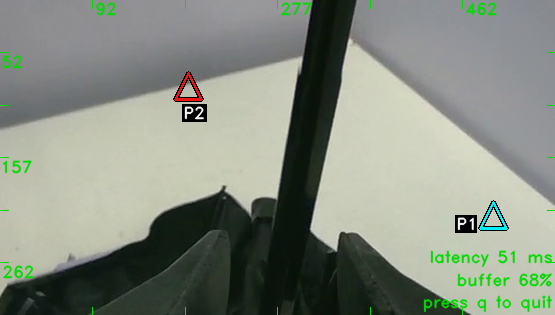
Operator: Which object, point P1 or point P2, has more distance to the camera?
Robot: Probably point P2.
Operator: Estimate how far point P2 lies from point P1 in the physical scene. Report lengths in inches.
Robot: They're about 17.3 inches apart.
